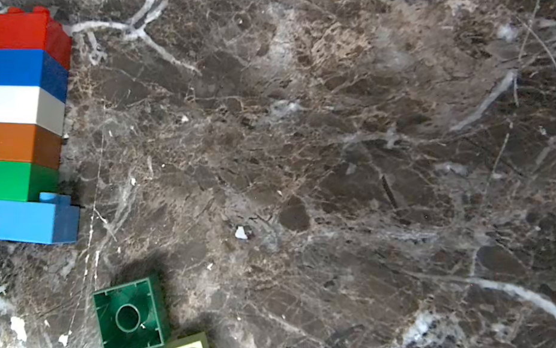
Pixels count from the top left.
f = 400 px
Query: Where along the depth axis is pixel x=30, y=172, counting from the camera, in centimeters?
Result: ~18.7 cm
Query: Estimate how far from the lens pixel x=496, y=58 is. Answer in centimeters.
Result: ~24.4 cm
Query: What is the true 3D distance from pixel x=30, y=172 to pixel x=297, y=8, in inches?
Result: ~6.7 in
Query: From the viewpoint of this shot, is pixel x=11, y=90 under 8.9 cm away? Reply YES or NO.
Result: NO
